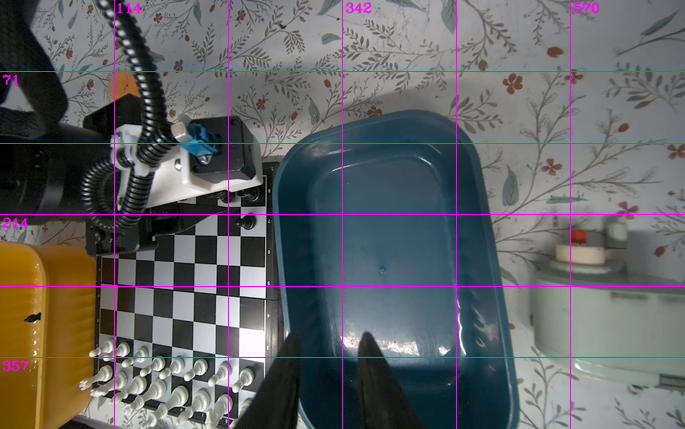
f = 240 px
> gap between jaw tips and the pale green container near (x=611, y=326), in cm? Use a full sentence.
Measured at the fingertips, my distance to the pale green container near (x=611, y=326) is 19 centimetres.
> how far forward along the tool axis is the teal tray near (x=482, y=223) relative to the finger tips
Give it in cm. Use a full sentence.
The gripper's remaining advance to be level with the teal tray near (x=482, y=223) is 8 centimetres.
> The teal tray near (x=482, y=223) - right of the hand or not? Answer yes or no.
yes
